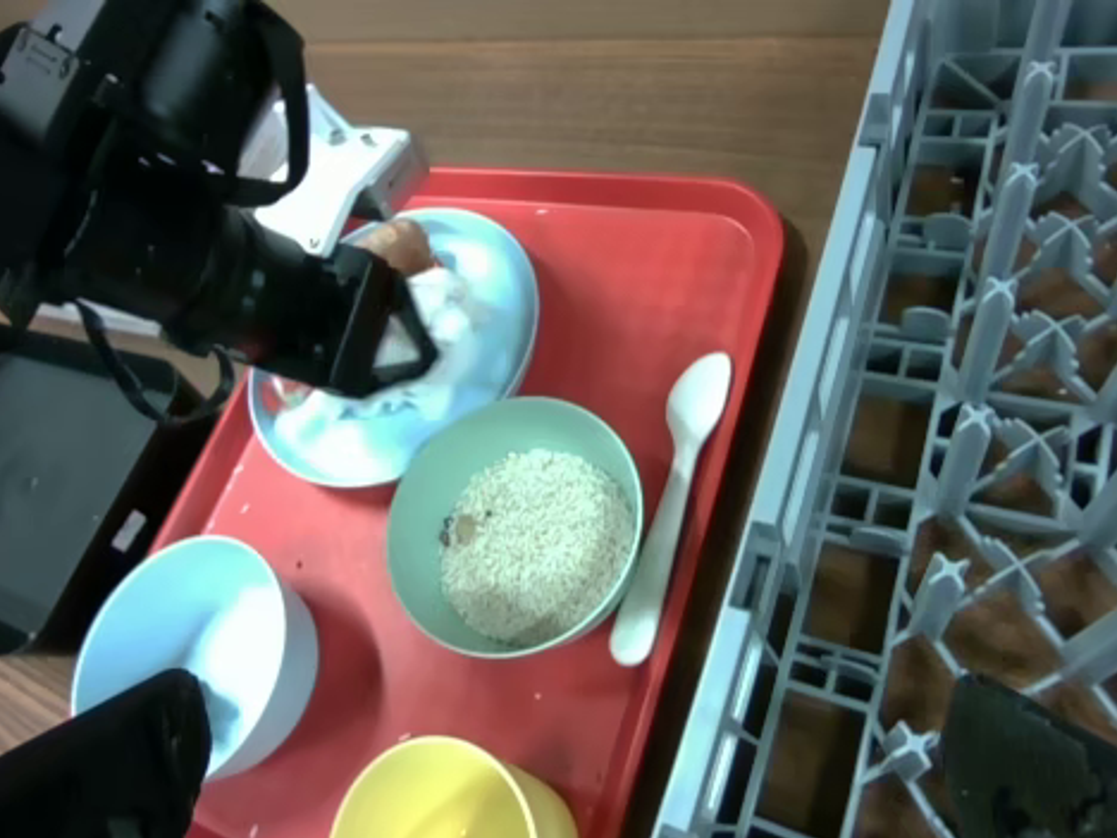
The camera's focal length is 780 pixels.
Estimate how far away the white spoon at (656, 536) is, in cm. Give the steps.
True size ~ 15.2 cm
Edge pixels: (619, 661), (710, 357)
Size in the image = sqrt((710 - 619)**2 + (661 - 357)**2) = 317 px
Depth = focal length * true size / size in the image = 780 * 15.2 / 317 = 37.4 cm
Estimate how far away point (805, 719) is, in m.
0.306
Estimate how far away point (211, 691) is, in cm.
39.2
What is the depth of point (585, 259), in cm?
44.5
